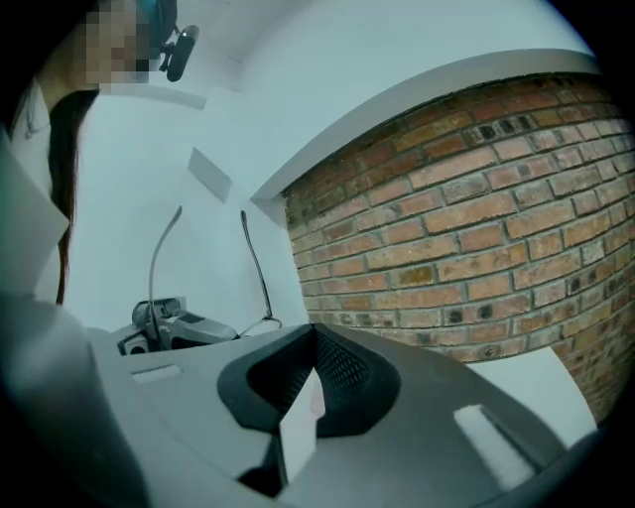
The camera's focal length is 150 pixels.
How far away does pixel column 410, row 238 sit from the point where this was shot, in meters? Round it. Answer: roughly 0.35 m
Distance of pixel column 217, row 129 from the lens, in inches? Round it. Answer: roughly 20 in
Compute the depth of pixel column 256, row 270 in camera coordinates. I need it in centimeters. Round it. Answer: roughly 53 cm
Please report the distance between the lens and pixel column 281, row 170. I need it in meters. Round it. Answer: roughly 0.43 m
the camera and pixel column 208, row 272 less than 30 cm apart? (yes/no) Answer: no
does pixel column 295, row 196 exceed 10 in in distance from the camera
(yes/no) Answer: yes
